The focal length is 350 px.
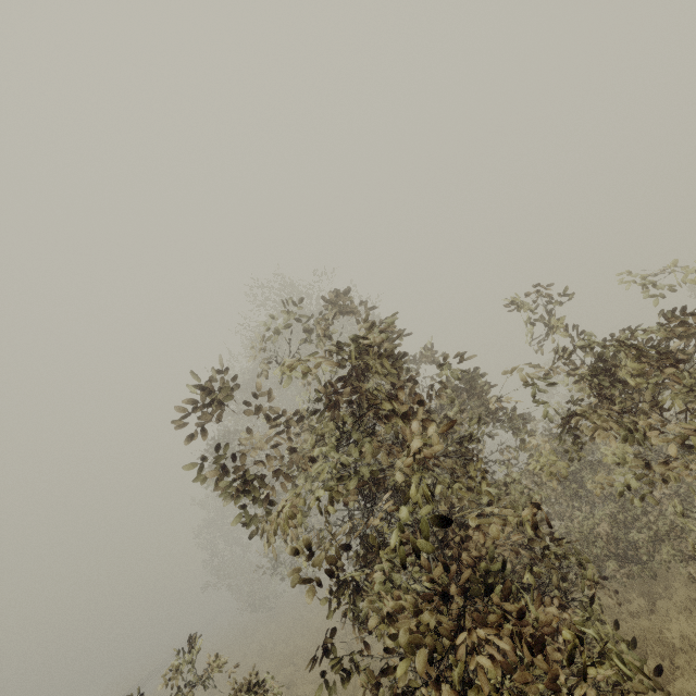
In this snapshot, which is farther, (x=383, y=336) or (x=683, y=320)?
(x=683, y=320)

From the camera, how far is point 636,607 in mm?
7902

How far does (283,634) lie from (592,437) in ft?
87.6

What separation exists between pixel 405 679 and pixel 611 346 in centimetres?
398

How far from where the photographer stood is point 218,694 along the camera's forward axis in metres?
16.9

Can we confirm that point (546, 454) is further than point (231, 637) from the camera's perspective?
No

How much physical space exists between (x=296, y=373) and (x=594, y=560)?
9.34m

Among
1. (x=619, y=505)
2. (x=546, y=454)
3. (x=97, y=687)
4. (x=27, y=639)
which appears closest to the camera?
(x=546, y=454)

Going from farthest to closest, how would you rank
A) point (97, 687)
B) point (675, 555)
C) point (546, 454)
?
1. point (97, 687)
2. point (675, 555)
3. point (546, 454)

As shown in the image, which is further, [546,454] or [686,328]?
[546,454]

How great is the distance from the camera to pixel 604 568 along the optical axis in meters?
8.99

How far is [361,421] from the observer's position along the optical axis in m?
3.65

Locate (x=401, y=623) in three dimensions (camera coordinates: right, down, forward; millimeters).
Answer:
(437, 2240, 2828)

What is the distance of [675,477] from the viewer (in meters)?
3.94

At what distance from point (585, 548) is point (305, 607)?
25.4m

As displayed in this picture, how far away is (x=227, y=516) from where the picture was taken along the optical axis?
105 feet

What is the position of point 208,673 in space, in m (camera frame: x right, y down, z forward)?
(-1.84, 4.28, 4.58)

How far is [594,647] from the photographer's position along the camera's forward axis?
650cm

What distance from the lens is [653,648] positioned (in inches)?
260

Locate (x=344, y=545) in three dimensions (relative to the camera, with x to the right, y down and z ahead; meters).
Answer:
(-0.04, 2.07, 3.65)

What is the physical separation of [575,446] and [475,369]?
2.22 m

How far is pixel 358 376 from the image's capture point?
4.00m
